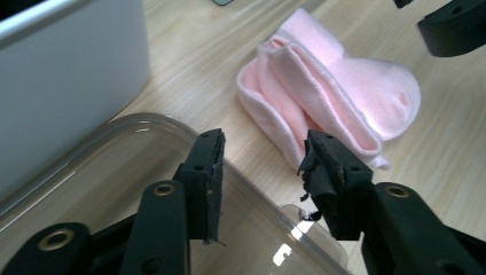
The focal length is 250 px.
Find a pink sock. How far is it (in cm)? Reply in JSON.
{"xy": [326, 96], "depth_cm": 12.5}
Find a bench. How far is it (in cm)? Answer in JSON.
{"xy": [447, 166], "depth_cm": 16.8}
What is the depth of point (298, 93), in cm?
13.2
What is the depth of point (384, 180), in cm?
15.4
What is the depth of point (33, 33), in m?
0.07
